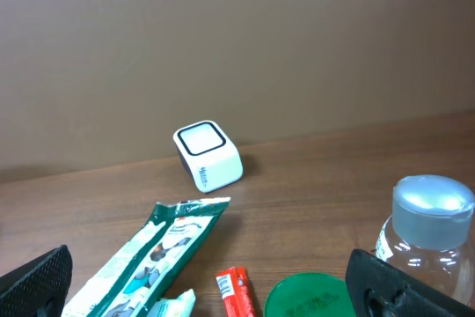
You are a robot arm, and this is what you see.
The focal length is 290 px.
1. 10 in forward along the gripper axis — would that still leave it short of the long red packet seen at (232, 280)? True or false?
false
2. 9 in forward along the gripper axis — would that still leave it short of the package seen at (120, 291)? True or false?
false
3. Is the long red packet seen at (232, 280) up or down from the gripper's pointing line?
down
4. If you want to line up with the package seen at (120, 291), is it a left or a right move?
left
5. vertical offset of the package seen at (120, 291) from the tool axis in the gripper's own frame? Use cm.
down by 18.3
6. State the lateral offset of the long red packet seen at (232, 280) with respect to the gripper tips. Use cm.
right by 2.4
